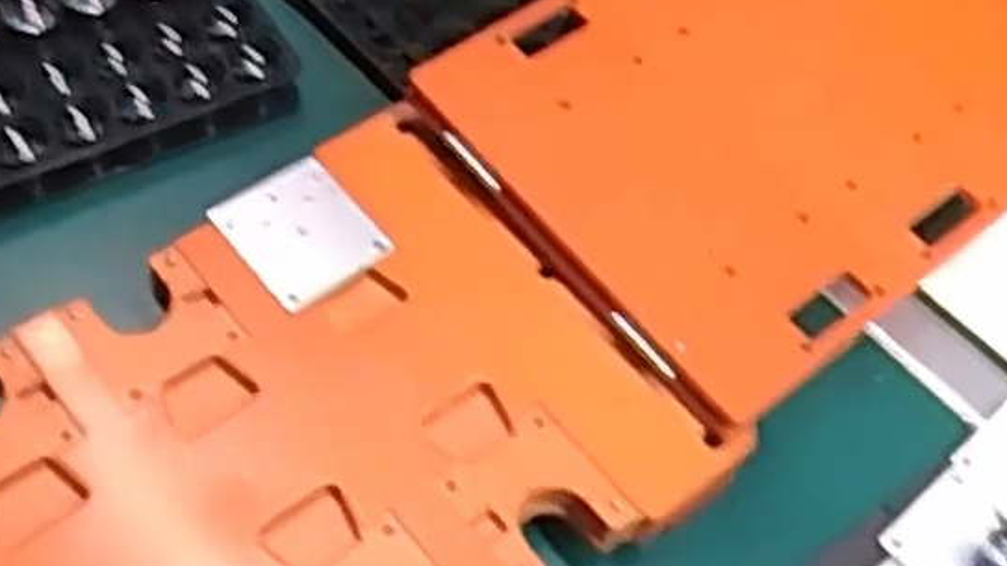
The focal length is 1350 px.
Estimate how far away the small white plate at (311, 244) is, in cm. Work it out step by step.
Endpoints: (257, 182), (344, 286)
Physical span ≈ 4.5 cm
Apparent span = √((344 - 257)² + (286 - 182)²) = 136 px
Depth = focal length · physical span / apparent span = 1350 · 4.5 / 136 = 44.7 cm
